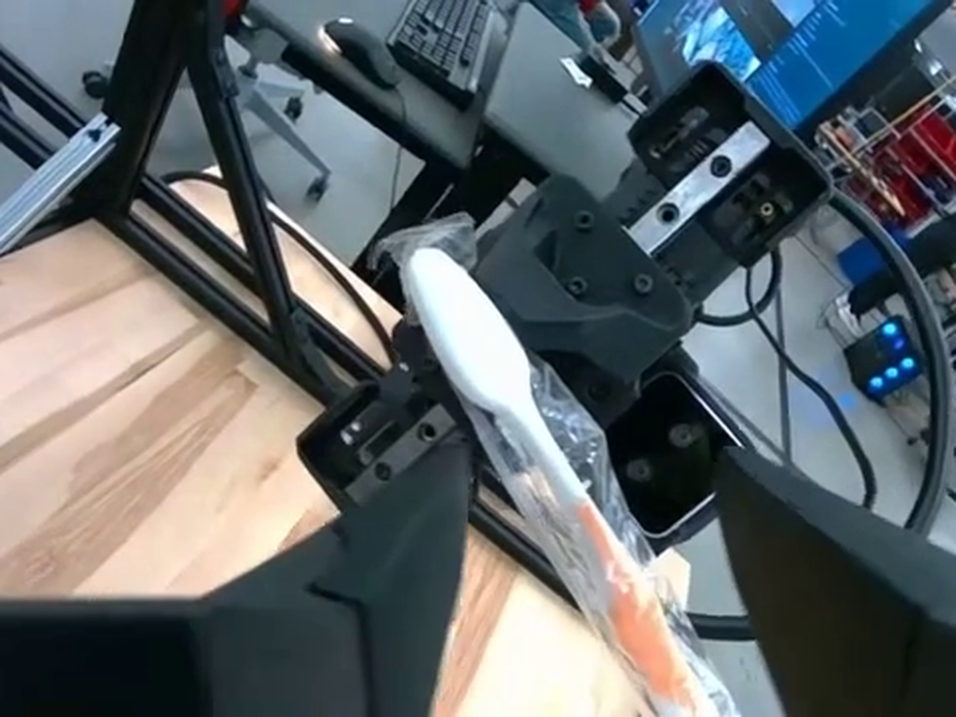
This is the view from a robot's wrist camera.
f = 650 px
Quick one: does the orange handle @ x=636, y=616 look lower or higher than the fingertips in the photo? The orange handle @ x=636, y=616 is lower in the photo.
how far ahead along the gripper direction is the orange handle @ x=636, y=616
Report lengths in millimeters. Close to 5 mm.
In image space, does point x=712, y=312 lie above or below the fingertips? In the 2D image, point x=712, y=312 is above the fingertips.
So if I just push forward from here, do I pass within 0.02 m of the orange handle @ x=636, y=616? No
